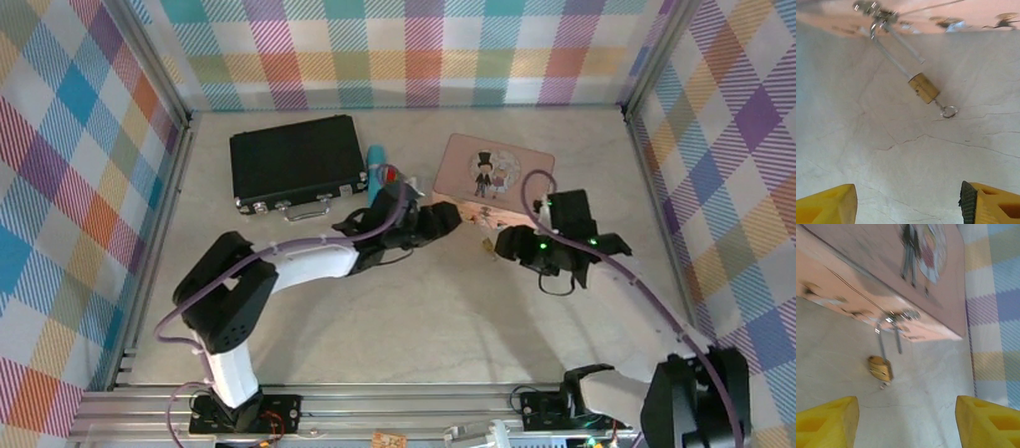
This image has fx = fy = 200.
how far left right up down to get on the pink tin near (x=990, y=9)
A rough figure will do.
right: 5 centimetres, up: 8 centimetres
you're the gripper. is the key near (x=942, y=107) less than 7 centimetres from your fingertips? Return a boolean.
false
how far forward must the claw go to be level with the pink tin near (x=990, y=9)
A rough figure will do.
about 8 centimetres
